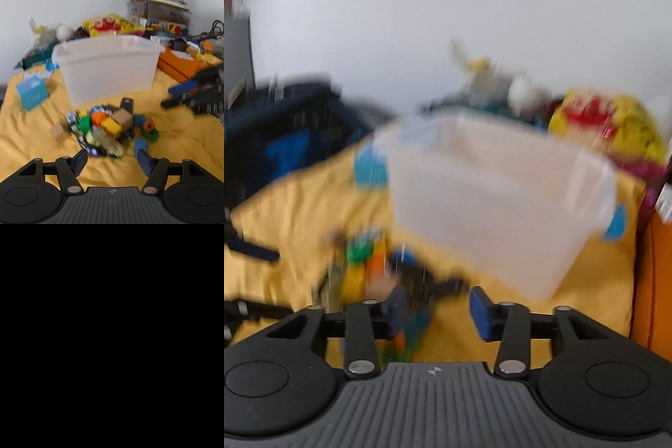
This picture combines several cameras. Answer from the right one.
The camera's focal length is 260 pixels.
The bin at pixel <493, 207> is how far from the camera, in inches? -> 9.1 in
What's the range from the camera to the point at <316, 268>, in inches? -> 11.8 in
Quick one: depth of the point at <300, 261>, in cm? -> 30.4 cm
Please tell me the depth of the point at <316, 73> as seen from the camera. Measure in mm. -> 1043 mm
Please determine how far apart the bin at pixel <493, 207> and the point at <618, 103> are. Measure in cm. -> 39.8 cm
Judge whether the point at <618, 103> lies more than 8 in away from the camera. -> yep
